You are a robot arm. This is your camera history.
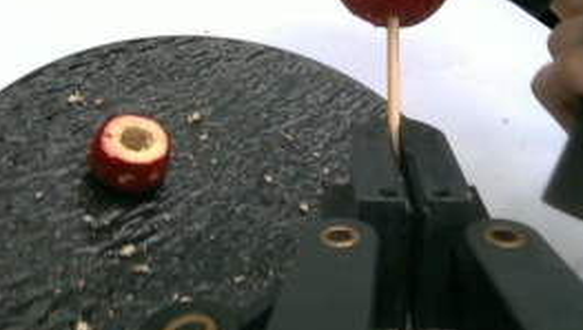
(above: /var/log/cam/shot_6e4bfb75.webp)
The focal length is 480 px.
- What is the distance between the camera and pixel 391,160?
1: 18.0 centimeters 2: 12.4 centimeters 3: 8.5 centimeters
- 3
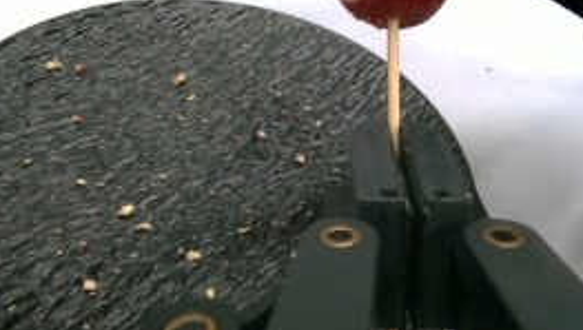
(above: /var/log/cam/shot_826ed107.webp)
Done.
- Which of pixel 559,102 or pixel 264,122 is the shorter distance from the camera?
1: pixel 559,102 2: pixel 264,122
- 2
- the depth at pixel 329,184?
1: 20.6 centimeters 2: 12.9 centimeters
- 1
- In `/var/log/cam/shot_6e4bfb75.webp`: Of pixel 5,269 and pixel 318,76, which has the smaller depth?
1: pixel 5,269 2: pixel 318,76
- 1
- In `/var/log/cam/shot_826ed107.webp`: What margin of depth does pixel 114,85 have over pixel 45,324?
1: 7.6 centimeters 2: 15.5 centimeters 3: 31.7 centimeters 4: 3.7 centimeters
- 1
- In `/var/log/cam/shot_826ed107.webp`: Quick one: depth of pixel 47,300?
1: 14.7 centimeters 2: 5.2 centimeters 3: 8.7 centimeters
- 1
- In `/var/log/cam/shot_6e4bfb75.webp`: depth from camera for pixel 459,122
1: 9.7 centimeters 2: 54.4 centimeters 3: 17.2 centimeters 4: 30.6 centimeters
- 4
